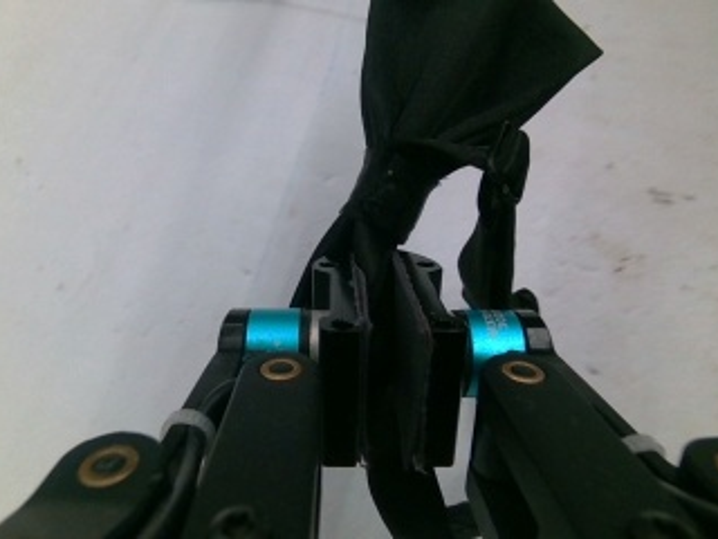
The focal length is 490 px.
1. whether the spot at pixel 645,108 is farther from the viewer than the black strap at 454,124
Yes.
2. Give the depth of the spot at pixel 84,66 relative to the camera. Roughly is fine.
The camera is 21 centimeters from the spot at pixel 84,66.
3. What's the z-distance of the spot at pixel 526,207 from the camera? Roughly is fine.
19 centimeters.
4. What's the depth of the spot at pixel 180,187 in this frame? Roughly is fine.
Estimated at 19 centimeters.
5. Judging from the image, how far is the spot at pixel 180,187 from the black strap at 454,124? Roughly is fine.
I get 14 centimeters.
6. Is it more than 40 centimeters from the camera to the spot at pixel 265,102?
No.
